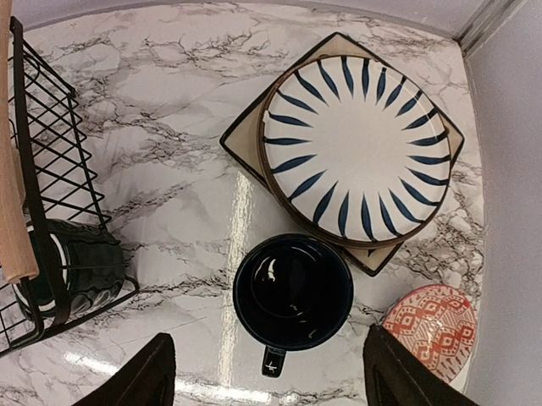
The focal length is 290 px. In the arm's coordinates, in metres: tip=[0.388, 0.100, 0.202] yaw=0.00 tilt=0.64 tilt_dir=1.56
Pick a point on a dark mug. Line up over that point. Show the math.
Dark mug: pixel (292, 283)
Going straight down, the gripper lands at: (263, 289)
Gap right in the image ≈ 0.029 m
Gap up in the image ≈ 0.005 m
Image right, in the arm's axes = (cos(yaw), sin(yaw)) = (cos(0.00), sin(0.00)) = (1.000, 0.000)
Image up, in the arm's axes = (-sin(yaw), cos(yaw)) = (0.000, 1.000)
Move = gap right * image right + gap up * image up = 0.029 * (1.000, 0.000) + 0.005 * (0.000, 1.000) = (0.029, 0.005) m
Goal = tip + move = (0.388, 0.100) + (0.029, 0.005) = (0.417, 0.105) m
Length of the move = sqrt(0.029^2 + 0.005^2) = 0.029 m
Lined up before the move (within 0.02 m)? 0.029 >= 0.02, so no
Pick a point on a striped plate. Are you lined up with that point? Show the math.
Striped plate: pixel (354, 147)
Going straight down, the gripper lands at: (263, 289)
Gap right in the image ≈ 0.093 m
Gap up in the image ≈ 0.137 m
Image right, in the arm's axes = (cos(yaw), sin(yaw)) = (cos(0.00), sin(0.00)) = (1.000, 0.000)
Image up, in the arm's axes = (-sin(yaw), cos(yaw)) = (0.000, 1.000)
Move = gap right * image right + gap up * image up = 0.093 * (1.000, 0.000) + 0.137 * (0.000, 1.000) = (0.093, 0.137) m
Goal = tip + move = (0.388, 0.100) + (0.093, 0.137) = (0.481, 0.237) m
Length of the move = sqrt(0.093^2 + 0.137^2) = 0.166 m
Lined up (within 0.02 m)? 0.166 >= 0.02, so no
